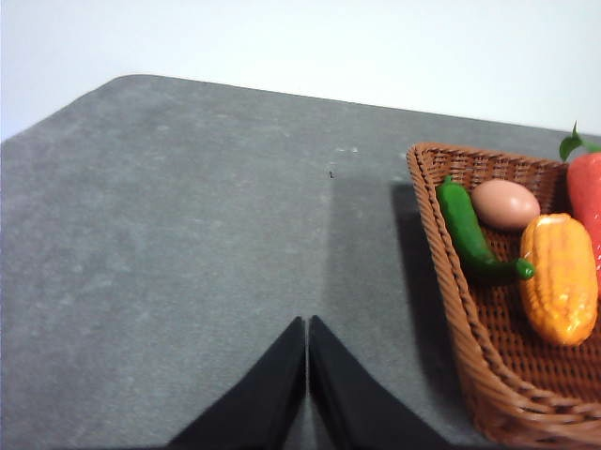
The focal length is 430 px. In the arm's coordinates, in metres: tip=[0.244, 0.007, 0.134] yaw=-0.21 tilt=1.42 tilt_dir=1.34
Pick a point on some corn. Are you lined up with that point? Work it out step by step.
Corn: at (561, 277)
Going straight down, the gripper lands: below the picture
Gap right in the picture ~ 0.167 m
Gap up in the picture ~ 0.125 m
Picture right, in the arm's axes = (cos(yaw), sin(yaw)) = (cos(-0.21), sin(-0.21)) = (0.978, -0.208)
Picture up, in the arm's axes = (-sin(yaw), cos(yaw)) = (0.208, 0.978)
Move = gap right * picture right + gap up * picture up = 0.167 * (0.978, -0.208) + 0.125 * (0.208, 0.978) = (0.189, 0.088) m
Goal = tip + move = (0.244, 0.007) + (0.189, 0.088) = (0.433, 0.095) m
Distance to move = sqrt(0.189**2 + 0.088**2) = 0.208 m
Lined up (within 0.02 m)? 0.208 >= 0.02, so no
